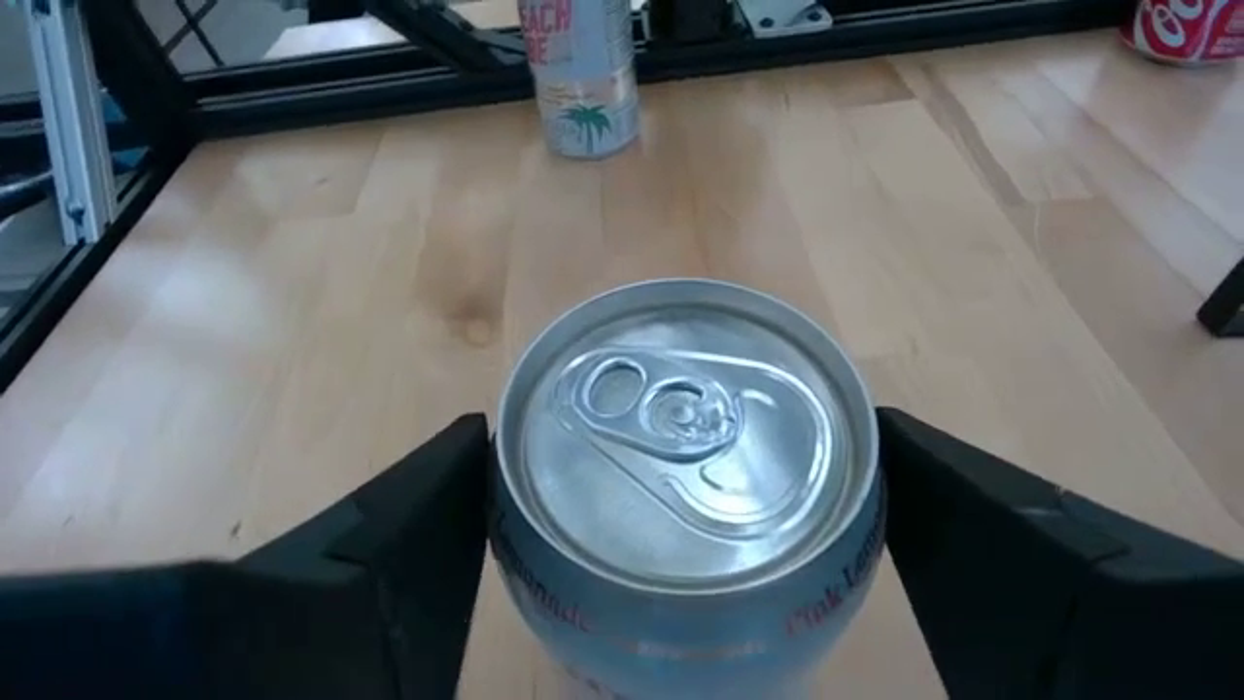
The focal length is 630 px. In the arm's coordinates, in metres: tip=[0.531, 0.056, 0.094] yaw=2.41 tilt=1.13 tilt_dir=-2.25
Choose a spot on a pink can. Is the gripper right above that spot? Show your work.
Pink can: at (679, 508)
Going straight down, the gripper lands at: (680, 459)
Error right in the image ≈ -0.001 m
Error up in the image ≈ -0.018 m
Image right, in the arm's axes = (cos(yaw), sin(yaw)) = (cos(2.41), sin(2.41)) = (-0.744, 0.668)
Image up, in the arm's axes = (-sin(yaw), cos(yaw)) = (-0.668, -0.744)
Move = error right * image right + error up * image up = -0.001 * (-0.744, 0.668) + (-0.018) * (-0.668, -0.744) = (0.013, 0.013) m
Target = tip + move = (0.531, 0.056) + (0.013, 0.013) = (0.544, 0.069) m
Distance to move = sqrt(0.013^2 + 0.013^2) = 0.018 m
Lined up (within 0.02 m)? 0.018 < 0.02, so yes
